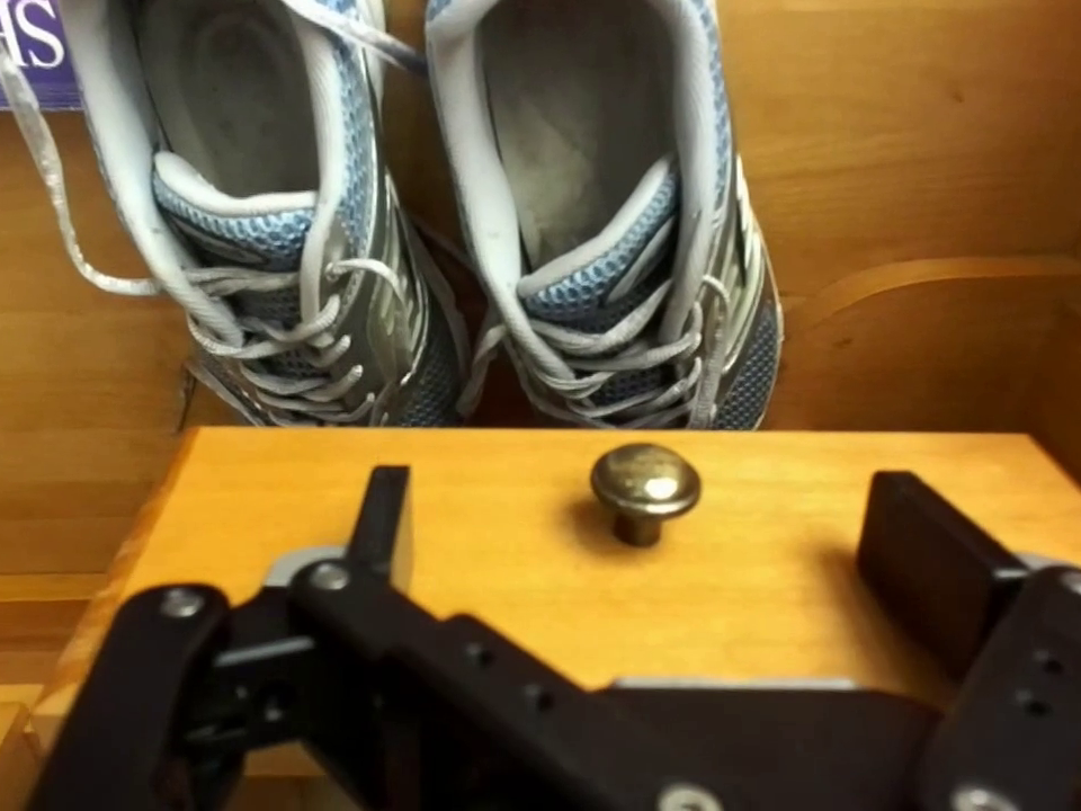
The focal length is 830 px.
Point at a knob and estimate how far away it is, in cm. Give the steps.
Pixel: (646, 482)
Endpoints: (608, 452), (671, 519)
Apparent size = √((671 − 608)² + (519 − 452)²) = 92 px
Real size ≈ 1.9 cm
Depth = focal length × real size ÷ apparent size = 830 × 1.9 ÷ 92 = 17.1 cm
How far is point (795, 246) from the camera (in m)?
0.338
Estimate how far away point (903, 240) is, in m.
0.337
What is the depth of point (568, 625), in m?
0.149
